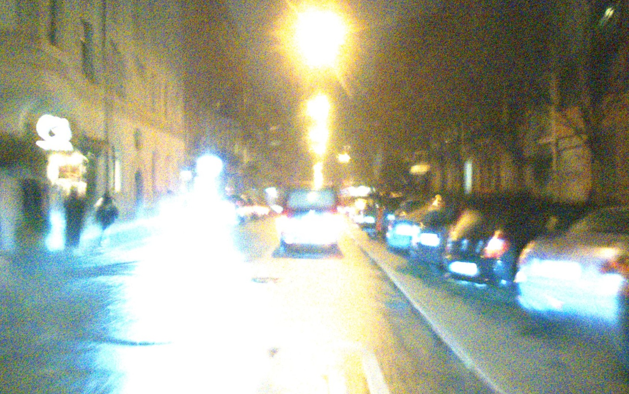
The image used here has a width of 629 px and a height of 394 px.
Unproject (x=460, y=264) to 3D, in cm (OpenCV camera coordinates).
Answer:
(224, 98, 979)

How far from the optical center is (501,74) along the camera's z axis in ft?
69.6

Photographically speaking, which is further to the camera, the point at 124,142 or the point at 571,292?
the point at 124,142

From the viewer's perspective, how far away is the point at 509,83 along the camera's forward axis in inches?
853

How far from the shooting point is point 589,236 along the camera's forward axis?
7.09 metres

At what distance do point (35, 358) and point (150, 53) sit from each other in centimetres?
2712

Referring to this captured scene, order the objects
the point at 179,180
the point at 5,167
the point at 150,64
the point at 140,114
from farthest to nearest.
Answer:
the point at 179,180 > the point at 150,64 > the point at 140,114 > the point at 5,167

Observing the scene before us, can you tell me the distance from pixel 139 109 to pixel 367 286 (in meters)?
20.6

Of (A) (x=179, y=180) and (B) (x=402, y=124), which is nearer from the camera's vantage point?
(A) (x=179, y=180)

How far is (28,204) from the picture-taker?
18.4 metres

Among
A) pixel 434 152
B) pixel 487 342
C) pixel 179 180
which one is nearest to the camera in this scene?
pixel 487 342

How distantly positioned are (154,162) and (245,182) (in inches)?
851

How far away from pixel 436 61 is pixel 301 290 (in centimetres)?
1639

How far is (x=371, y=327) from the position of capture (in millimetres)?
8150

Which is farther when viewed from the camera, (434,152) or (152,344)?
(434,152)

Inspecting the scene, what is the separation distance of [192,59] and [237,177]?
20447 mm

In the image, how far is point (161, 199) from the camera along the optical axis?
33.6 m

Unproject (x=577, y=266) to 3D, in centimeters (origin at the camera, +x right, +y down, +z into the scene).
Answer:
(281, 71, 683)

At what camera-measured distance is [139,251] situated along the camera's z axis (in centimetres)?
1815

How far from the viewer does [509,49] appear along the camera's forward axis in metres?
18.3

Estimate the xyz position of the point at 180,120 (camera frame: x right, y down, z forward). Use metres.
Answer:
(-8.16, -4.47, 39.23)

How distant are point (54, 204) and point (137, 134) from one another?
444 inches

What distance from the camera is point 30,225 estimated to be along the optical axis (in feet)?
58.5
